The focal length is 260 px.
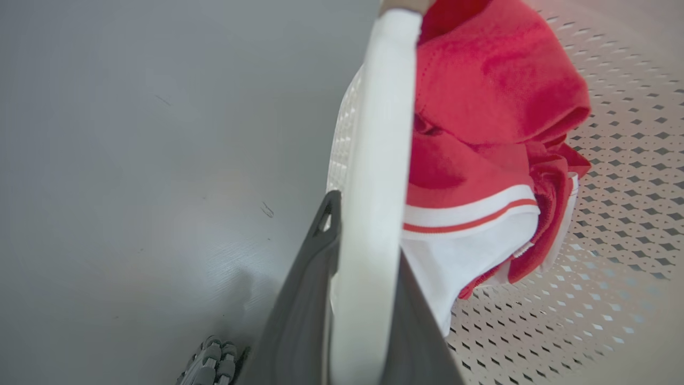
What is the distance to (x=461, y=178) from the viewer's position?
0.138 meters
